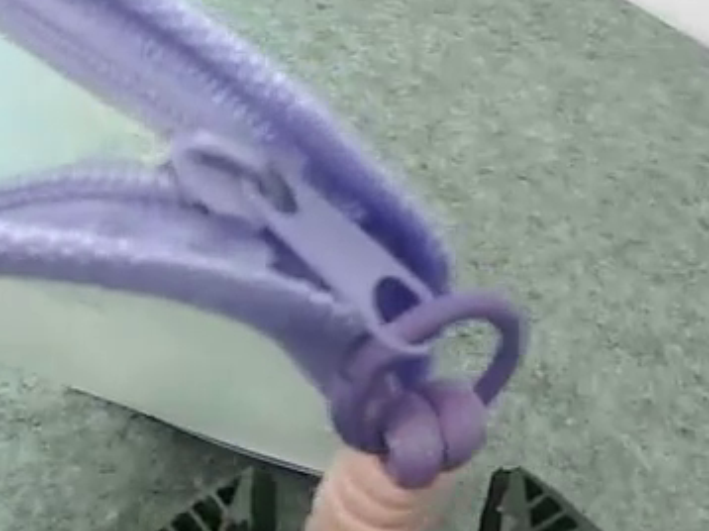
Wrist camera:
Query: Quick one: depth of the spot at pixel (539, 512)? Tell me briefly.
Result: About 11.7 cm from the camera.
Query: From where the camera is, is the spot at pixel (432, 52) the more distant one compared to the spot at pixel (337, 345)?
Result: Yes
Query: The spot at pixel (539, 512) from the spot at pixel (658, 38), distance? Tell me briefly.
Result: Looks like 32.7 cm.
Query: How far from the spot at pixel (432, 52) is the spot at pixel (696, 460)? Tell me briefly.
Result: Roughly 19.7 cm.
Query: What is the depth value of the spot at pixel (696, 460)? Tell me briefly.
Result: About 27.1 cm.
